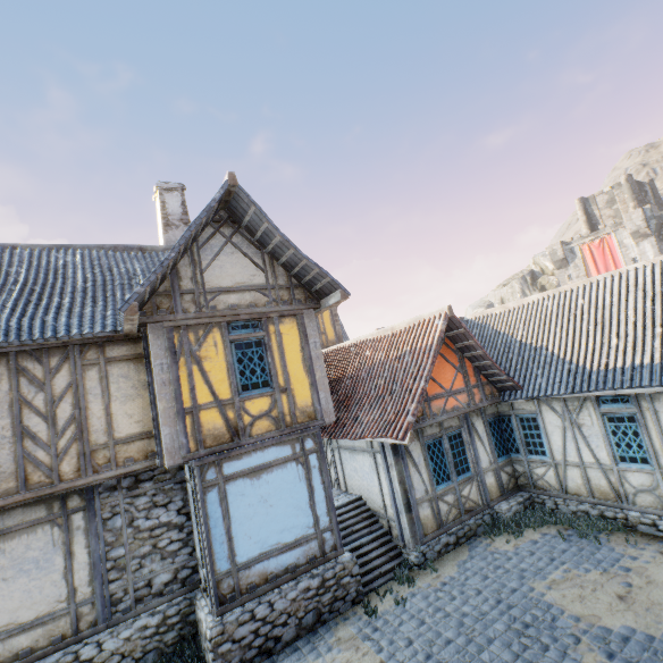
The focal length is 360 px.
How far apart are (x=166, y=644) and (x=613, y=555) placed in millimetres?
9937

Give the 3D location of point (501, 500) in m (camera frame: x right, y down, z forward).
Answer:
(5.16, 5.12, 11.21)

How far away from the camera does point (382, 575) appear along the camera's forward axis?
9.11 metres

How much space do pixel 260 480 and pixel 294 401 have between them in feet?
6.36

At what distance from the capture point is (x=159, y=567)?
8.20 meters

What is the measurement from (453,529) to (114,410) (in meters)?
9.16

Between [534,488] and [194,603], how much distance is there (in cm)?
986

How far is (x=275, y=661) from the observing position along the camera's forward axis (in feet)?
23.4

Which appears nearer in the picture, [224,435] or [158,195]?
[224,435]

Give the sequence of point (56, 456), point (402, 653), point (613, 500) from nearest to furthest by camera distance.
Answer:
point (402, 653)
point (56, 456)
point (613, 500)

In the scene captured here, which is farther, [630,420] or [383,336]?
[383,336]

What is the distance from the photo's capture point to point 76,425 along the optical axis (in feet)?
24.6

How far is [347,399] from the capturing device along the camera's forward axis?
39.9ft

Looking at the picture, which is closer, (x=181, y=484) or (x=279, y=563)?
(x=279, y=563)

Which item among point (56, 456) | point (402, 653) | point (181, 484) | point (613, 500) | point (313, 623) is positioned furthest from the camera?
point (613, 500)

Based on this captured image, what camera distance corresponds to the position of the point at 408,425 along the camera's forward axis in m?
8.72

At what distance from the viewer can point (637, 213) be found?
34.4 m

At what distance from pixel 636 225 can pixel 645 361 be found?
35.4m

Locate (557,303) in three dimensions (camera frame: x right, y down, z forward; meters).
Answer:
(7.25, -0.90, 11.69)

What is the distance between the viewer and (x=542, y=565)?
8393 millimetres

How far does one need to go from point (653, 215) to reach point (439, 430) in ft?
124

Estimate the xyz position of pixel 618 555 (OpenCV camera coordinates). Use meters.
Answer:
(6.35, 4.97, 8.21)

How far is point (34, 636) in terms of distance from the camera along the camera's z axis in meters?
7.02
